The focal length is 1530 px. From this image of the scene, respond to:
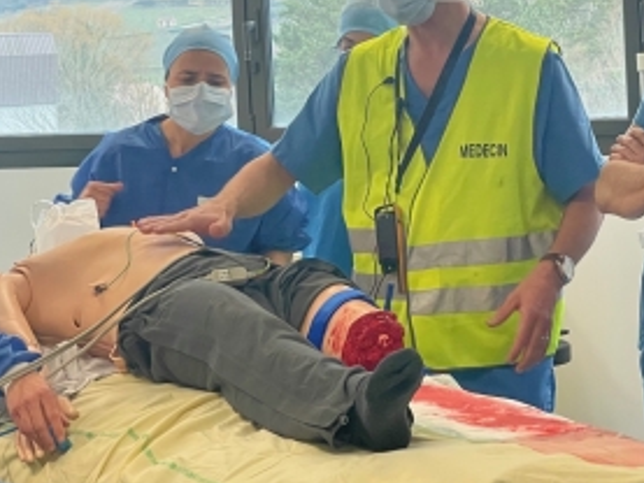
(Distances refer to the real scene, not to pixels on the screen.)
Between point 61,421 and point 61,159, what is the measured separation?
3.04m

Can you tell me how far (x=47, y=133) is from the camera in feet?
17.5

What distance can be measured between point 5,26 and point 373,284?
3159 millimetres

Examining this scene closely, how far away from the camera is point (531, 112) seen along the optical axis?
8.37 ft

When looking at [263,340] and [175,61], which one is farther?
[175,61]

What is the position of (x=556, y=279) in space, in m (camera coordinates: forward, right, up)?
(2.52, 0.39, -0.06)

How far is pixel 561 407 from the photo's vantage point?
450cm

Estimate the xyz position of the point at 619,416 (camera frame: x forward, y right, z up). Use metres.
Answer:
(4.42, 0.86, -0.51)

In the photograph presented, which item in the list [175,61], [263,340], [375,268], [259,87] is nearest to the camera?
[263,340]

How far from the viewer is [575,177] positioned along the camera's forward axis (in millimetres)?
2564

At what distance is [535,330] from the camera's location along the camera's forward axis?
2.51 meters

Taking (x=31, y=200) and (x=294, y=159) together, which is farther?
(x=31, y=200)

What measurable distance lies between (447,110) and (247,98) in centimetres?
240

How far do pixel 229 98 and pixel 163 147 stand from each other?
7.2 inches

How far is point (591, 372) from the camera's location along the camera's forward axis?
175 inches

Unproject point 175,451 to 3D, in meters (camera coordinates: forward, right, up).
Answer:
(2.14, -0.20, -0.29)

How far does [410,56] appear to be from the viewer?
8.87 ft

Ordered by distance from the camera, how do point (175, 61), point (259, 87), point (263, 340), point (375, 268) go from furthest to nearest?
point (259, 87) > point (175, 61) > point (375, 268) > point (263, 340)

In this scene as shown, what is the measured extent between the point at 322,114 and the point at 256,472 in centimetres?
96

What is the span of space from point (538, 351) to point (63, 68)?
3.16 m

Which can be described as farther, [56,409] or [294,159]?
[294,159]

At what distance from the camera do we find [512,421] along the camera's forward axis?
209cm

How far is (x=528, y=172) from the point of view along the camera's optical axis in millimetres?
2571
